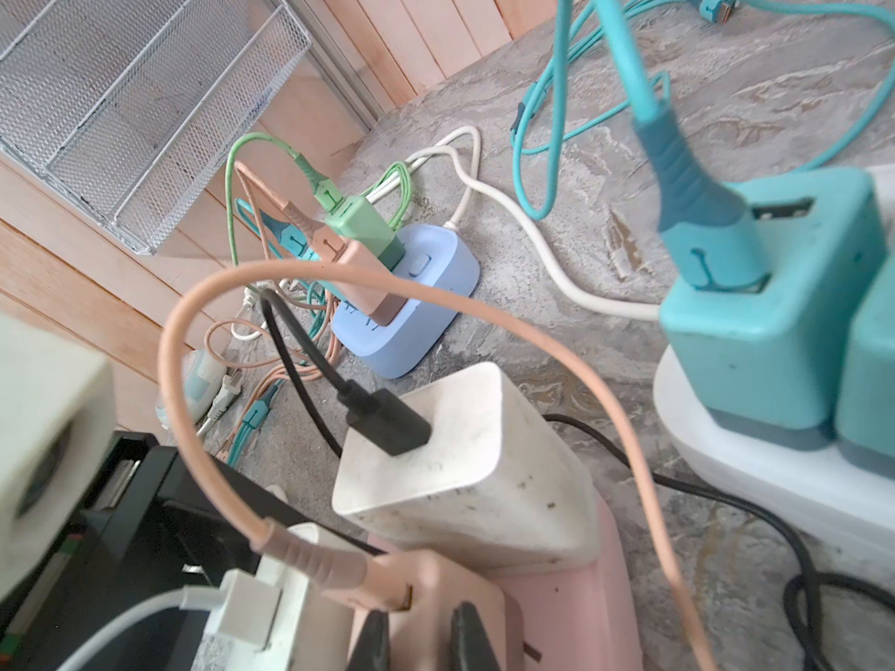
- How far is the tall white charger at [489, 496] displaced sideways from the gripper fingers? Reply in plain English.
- The left-right offset of the tall white charger at [489, 496] with respect to the end effector is 2 cm right.
